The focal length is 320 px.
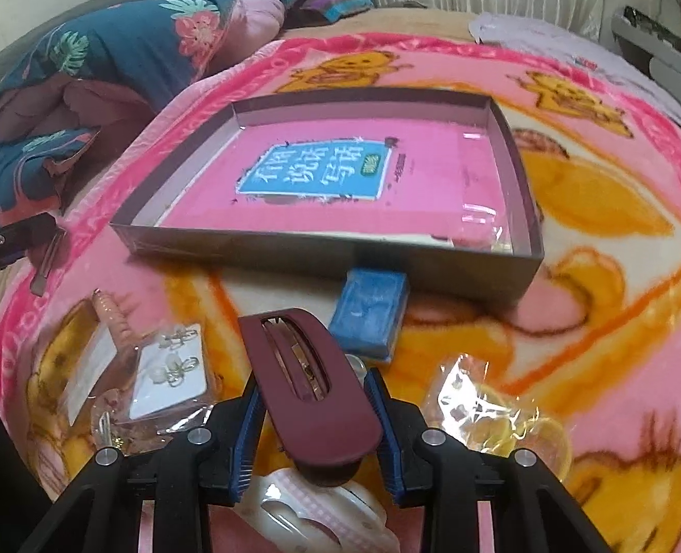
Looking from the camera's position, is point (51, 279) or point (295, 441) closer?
point (295, 441)

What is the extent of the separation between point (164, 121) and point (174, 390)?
503mm

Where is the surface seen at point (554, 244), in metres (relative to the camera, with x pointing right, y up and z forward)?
(0.148, 0.025, 0.181)

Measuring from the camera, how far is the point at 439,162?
244 mm

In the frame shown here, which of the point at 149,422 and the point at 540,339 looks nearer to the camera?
the point at 149,422

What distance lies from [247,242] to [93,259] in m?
0.217

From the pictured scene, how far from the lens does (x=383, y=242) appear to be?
0.146 metres

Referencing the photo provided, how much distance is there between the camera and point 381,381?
105 mm

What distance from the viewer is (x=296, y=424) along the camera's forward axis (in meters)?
0.082

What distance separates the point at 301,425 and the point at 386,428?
0.94 inches

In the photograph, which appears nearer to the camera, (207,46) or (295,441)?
(295,441)

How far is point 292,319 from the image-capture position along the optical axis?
13.0 cm

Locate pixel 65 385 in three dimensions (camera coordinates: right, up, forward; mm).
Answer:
(-203, -78, 157)

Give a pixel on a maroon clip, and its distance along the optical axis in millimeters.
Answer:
(313, 372), 103 millimeters

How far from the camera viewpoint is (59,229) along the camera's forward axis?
0.136 metres

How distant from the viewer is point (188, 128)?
1.357ft

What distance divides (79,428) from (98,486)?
0.490 ft

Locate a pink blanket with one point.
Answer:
(627, 177)

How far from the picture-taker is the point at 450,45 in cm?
48.3
